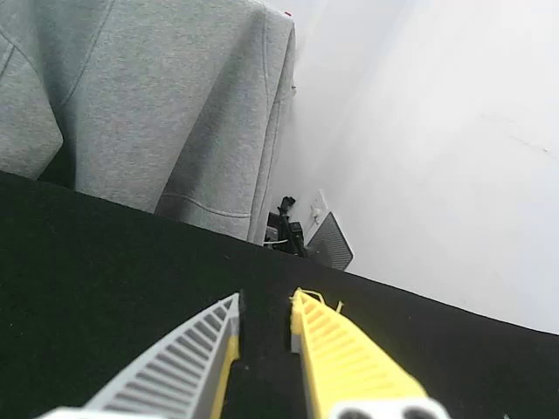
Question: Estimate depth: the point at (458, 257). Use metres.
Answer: 0.911 m

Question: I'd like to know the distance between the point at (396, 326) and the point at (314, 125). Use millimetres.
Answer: 1334 mm

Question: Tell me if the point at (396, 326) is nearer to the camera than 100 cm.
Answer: yep

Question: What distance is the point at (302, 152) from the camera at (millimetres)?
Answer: 1750 mm

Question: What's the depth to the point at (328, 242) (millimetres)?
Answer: 1419 mm

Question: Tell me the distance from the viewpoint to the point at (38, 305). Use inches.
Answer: 11.4 in

